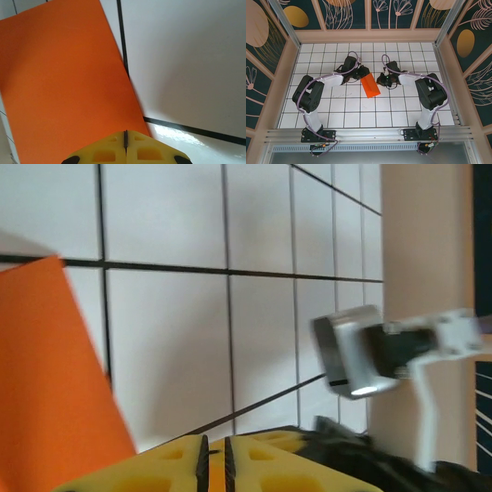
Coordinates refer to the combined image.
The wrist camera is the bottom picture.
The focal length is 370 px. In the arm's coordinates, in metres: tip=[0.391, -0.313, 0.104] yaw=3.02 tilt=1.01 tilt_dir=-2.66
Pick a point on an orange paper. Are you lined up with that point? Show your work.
Orange paper: at (0, 400)
Going straight down, the gripper lands at: (37, 406)
Offset right in the image ≈ -0.014 m
Offset up in the image ≈ 0.004 m
Image right, in the arm's axes = (cos(yaw), sin(yaw)) = (cos(3.02), sin(3.02)) = (-0.993, 0.121)
Image up, in the arm's axes = (-sin(yaw), cos(yaw)) = (-0.121, -0.993)
Move = offset right * image right + offset up * image up = -0.014 * (-0.993, 0.121) + 0.004 * (-0.121, -0.993) = (0.013, -0.006) m
New position = tip + move = (0.391, -0.313) + (0.013, -0.006) = (0.404, -0.319) m
Distance to move = sqrt(0.013^2 + (-0.006)^2) = 0.014 m
Lined up (within 0.02 m)? 0.014 < 0.02, so yes
